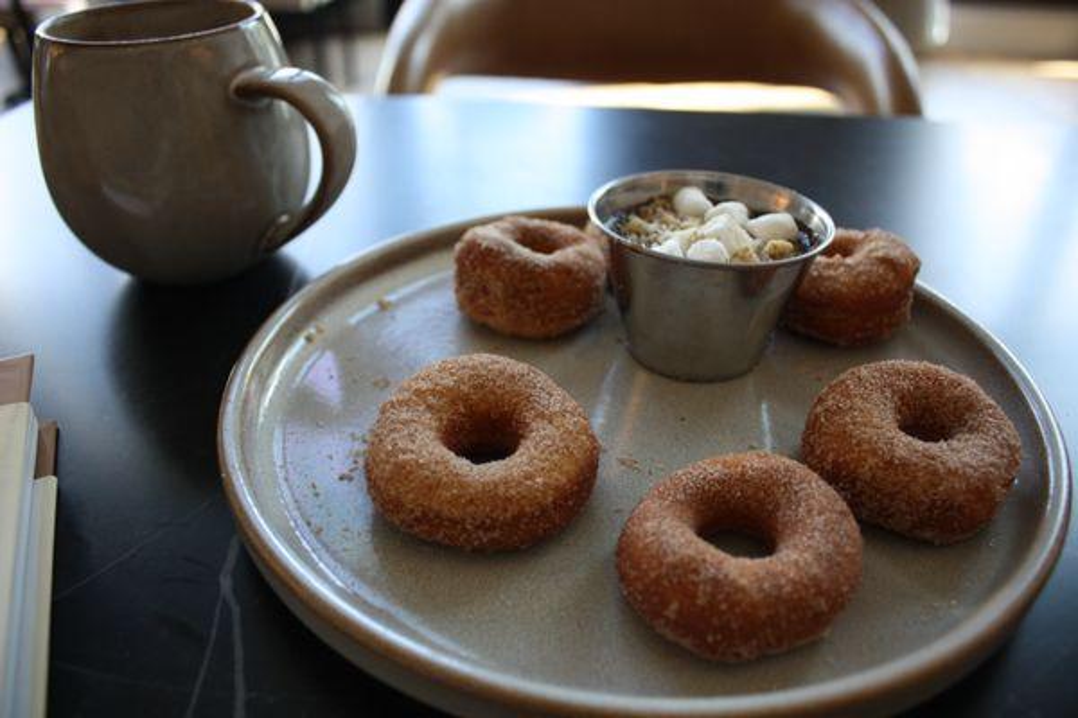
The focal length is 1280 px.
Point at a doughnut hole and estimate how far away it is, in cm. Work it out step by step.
Location: (482, 435)
Edge pixels: (442, 435), (520, 437)
Span in pixels = sqrt((520 - 442)**2 + (437 - 435)**2) = 78 px
True span ~ 2.2 cm
Depth = focal length * true span / span in pixels = 1280 * 2.2 / 78 = 36.1 cm
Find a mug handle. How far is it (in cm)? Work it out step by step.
Location: (324, 126)
Edge pixels: (295, 69), (320, 216)
Span in pixels = sqrt((320 - 295)**2 + (216 - 69)**2) = 149 px
True span ~ 4.5 cm
Depth = focal length * true span / span in pixels = 1280 * 4.5 / 149 = 38.7 cm
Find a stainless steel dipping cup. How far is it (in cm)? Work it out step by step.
Location: (701, 291)
Edge pixels: (653, 370), (757, 180)
Span in pixels = sqrt((757 - 653)**2 + (370 - 180)**2) = 217 px
True span ~ 6.6 cm
Depth = focal length * true span / span in pixels = 1280 * 6.6 / 217 = 38.9 cm
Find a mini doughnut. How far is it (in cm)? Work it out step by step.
Location: (741, 584)
Edge pixels: (618, 568), (859, 546)
Span in pixels = sqrt((859 - 618)**2 + (568 - 546)**2) = 242 px
True span ~ 5.8 cm
Depth = focal length * true span / span in pixels = 1280 * 5.8 / 242 = 30.7 cm
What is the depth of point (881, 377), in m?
0.360
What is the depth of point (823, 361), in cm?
40.4
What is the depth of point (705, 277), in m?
0.374
